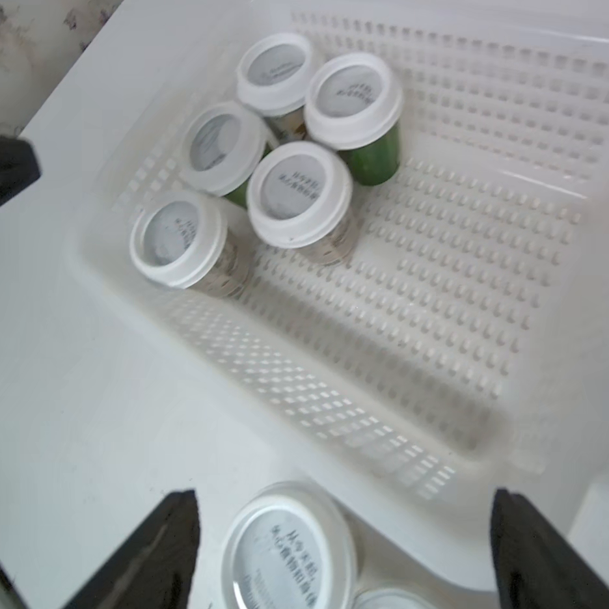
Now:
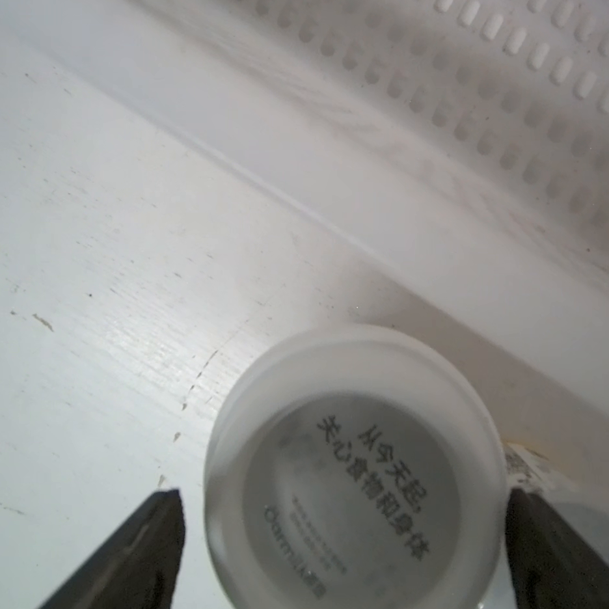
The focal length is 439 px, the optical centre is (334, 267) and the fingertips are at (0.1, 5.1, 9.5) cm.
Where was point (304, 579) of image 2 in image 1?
out of view
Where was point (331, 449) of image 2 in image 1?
[275, 541]
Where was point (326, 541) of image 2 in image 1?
[269, 593]
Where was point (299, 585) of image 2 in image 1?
out of view
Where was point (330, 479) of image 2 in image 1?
[274, 558]
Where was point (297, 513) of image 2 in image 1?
[257, 577]
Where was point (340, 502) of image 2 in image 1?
[277, 572]
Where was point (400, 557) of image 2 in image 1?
[302, 606]
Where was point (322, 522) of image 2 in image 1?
[268, 582]
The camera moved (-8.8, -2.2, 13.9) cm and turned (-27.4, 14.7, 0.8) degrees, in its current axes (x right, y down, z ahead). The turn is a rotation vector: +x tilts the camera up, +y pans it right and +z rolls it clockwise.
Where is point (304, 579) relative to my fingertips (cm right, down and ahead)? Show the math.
In image 1: out of view, so can't triangulate
Estimated depth ≈ 10.2 cm
Right of the camera ≈ -0.7 cm
Down from the camera ≈ 6.8 cm
From the fingertips = (right, down, depth) - fingertips = (-0.7, 6.8, 10.2) - (0.1, 5.1, 9.5) = (-0.8, 1.7, 0.7) cm
Between the fingers? no
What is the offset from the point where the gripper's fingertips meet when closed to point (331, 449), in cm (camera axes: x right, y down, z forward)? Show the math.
In image 1: (275, 541)
Lens distortion: small
Without the rotation = (275, 541) rotated by (27.4, -14.7, -0.8) degrees = (173, 311)
Shift in x = 173 - 331 = -158 px
Pixels from centre = 173 - 334 = -161 px
Depth = (focal length · move right - pixels from centre · move ahead) / shift = (439 · (-8.8) - (-161) · 13.9) / (-158) = (-3863.2 - (-2237.9)) / (-158) = -1625.3 / (-158) = 10.3 cm
Right of the camera ≈ -0.1 cm
Down from the camera ≈ 4.0 cm
From the fingertips = (right, down, depth) - fingertips = (-0.1, 4.0, 10.3) - (0.1, 5.1, 9.5) = (-0.2, -1.1, 0.8) cm
Between the fingers? maybe
